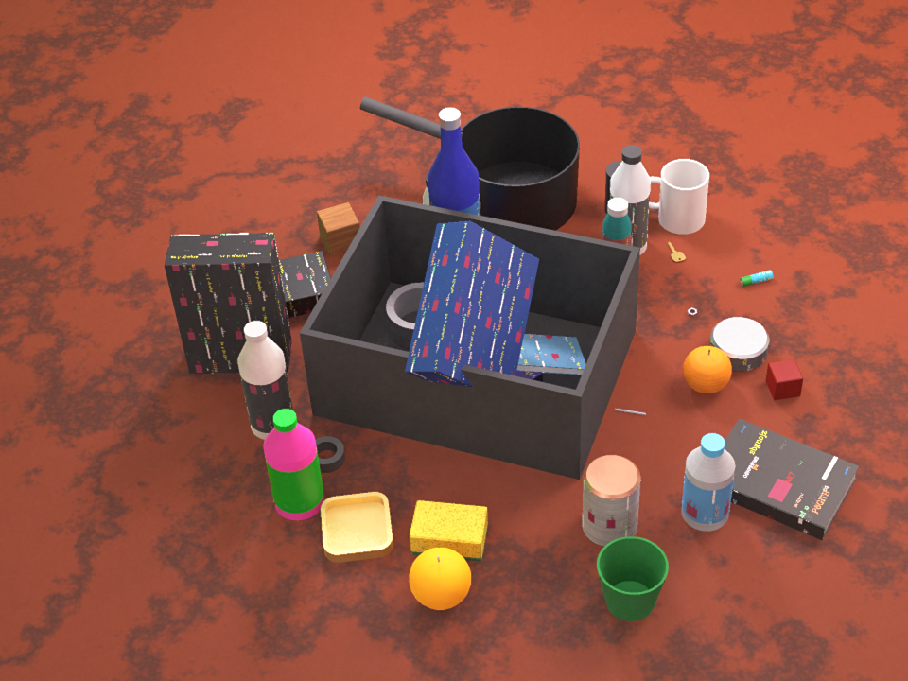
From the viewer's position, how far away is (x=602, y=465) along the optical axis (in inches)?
81.96

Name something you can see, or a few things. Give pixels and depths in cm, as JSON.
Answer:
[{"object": "pot", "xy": [514, 160], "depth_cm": 268.2}, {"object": "bottle", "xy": [263, 378], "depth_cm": 219.1}]

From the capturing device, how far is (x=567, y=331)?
2.404 m

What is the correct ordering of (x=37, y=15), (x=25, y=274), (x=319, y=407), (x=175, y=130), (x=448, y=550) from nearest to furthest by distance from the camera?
(x=448, y=550) < (x=319, y=407) < (x=25, y=274) < (x=175, y=130) < (x=37, y=15)

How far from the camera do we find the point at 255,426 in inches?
89.37

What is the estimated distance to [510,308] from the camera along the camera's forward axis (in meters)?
2.204

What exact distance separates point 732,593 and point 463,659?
0.359m

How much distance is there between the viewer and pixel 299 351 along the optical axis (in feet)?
7.884

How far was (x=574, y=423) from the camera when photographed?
2.128m

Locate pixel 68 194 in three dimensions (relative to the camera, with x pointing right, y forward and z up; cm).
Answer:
(-64.5, 268.1, 24.5)

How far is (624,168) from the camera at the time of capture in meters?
2.410

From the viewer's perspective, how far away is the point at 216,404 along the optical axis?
233.5cm

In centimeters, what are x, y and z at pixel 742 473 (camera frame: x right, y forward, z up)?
(39.1, 217.0, -18.0)

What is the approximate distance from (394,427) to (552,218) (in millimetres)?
484

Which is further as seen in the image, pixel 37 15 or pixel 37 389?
pixel 37 15

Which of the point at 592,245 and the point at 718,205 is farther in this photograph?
the point at 718,205

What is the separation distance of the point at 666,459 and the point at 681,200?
0.473 metres

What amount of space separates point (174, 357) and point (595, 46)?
1011mm
